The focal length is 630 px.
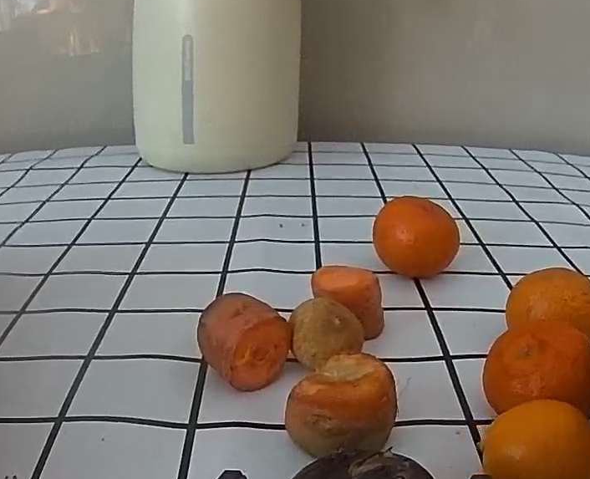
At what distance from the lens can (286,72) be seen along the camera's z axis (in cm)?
47.3

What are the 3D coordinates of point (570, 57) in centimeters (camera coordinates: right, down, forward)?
(26.5, -18.9, 56.2)

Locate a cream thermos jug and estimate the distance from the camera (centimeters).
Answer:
[219, 12], 42.8 centimeters

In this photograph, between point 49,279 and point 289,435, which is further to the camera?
point 49,279

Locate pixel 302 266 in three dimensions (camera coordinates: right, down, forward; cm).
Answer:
(0.4, 1.3, 31.7)

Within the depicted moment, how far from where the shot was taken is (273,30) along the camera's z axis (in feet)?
1.482

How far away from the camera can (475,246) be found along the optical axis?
34.6cm

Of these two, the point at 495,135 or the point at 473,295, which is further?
the point at 495,135

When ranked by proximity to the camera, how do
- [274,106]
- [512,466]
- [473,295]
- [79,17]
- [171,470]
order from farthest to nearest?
[79,17] > [274,106] > [473,295] > [171,470] > [512,466]

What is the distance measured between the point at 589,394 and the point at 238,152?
1.105ft

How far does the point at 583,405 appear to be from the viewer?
6.94 inches

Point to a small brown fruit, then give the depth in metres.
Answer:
(328, 331), 0.219 metres

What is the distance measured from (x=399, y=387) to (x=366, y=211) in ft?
0.625

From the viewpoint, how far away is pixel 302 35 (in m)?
0.560

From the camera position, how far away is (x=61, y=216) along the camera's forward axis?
391 millimetres

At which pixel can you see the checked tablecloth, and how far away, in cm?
(159,438), 19.3 cm

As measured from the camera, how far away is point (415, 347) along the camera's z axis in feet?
0.800

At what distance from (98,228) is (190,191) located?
0.267 ft

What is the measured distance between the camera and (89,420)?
200 millimetres

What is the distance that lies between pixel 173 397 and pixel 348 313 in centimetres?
7.0
